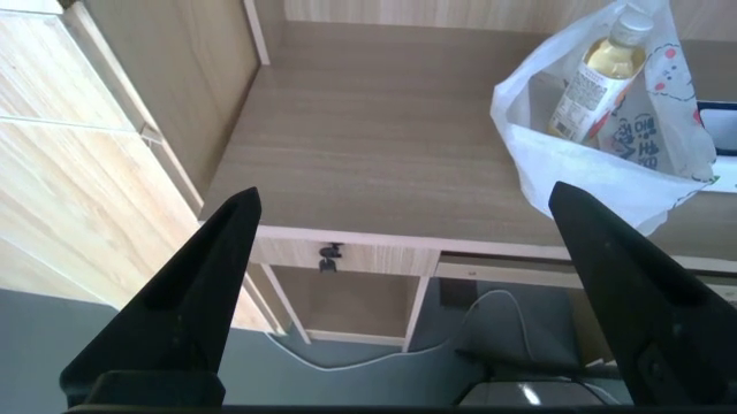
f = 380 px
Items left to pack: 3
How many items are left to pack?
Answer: There are 3 items left to pack.
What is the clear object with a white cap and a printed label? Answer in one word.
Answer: Bottle
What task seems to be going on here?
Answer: The gripper seems to be packing or unpacking a white bag on the desk.
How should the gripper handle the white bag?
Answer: Grip it gently by its upper edge and keep it upright so that what's inside doesn't fall out.
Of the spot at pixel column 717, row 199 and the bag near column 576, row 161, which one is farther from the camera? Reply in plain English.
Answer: Depth comparison of the bag near column 576, row 161 and the spot at pixel column 717, row 199: the farther is the spot at pixel column 717, row 199.
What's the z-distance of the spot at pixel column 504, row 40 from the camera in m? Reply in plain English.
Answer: Judging by eye, the spot at pixel column 504, row 40 is 0.704 m from the camera.
